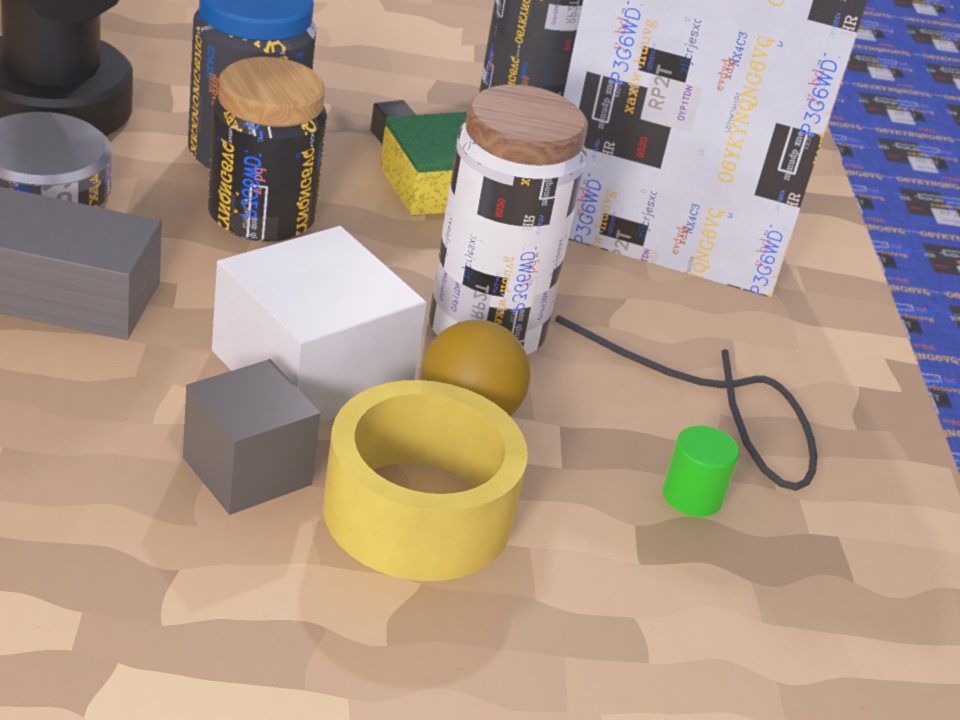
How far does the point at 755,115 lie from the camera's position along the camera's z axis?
3.115 feet

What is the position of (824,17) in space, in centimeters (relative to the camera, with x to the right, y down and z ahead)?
(20.0, -19.9, 90.4)

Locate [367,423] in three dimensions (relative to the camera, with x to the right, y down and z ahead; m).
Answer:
(-0.058, 0.033, 0.796)

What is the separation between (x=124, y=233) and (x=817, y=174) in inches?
21.15

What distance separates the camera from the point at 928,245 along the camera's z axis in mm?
2470

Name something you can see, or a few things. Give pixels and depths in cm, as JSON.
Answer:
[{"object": "jar", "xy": [267, 149], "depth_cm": 93.3}, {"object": "can", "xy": [55, 157], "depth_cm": 95.6}]

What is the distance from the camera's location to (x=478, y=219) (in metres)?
0.858

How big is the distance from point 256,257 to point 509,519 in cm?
20.8

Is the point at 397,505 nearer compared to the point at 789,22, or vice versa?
the point at 397,505

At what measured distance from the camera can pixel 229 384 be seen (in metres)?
0.787

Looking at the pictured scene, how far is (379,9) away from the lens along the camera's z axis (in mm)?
1273

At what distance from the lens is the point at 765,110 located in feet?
3.103

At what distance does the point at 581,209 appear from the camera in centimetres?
102.0

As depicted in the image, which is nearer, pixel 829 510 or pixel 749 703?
pixel 749 703

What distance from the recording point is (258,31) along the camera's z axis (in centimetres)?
96.6

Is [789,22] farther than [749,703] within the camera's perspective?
Yes

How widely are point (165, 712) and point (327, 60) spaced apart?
636 mm

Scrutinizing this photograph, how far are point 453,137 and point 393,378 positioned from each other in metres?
0.239
